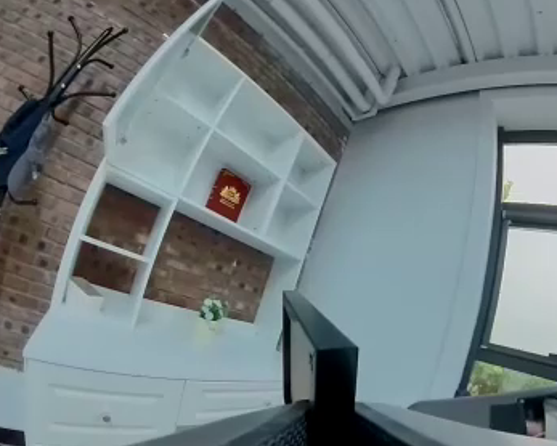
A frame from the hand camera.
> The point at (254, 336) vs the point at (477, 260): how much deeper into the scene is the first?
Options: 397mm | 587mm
397mm
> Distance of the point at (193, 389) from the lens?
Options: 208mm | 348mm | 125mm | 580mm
580mm
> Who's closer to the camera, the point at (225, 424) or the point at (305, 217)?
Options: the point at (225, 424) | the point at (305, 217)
the point at (225, 424)
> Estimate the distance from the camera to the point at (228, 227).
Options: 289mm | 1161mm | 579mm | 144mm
1161mm
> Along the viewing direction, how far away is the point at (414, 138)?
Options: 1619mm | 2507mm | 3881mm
1619mm
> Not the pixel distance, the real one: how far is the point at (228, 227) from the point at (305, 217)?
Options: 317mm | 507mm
507mm
